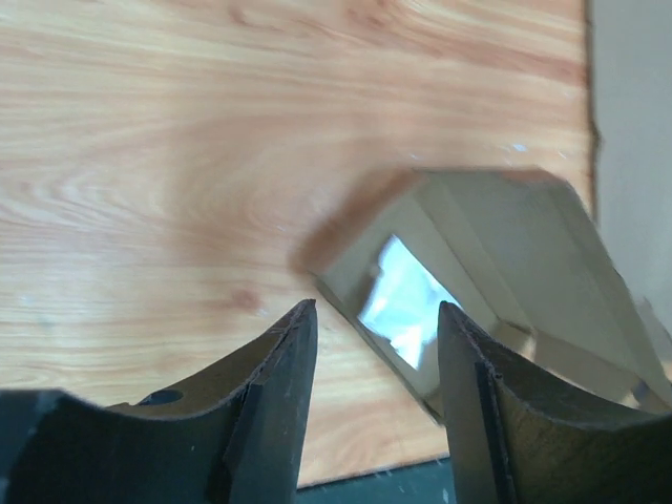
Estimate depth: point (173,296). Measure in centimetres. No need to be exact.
Estimated at 23 centimetres.

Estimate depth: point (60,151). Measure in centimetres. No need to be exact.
Estimated at 21 centimetres.

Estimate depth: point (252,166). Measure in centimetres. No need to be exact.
Estimated at 24 centimetres.

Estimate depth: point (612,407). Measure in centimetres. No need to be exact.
Estimated at 6 centimetres.

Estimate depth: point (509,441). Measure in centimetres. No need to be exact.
Estimated at 7 centimetres.

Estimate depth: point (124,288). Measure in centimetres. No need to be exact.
Estimated at 23 centimetres.

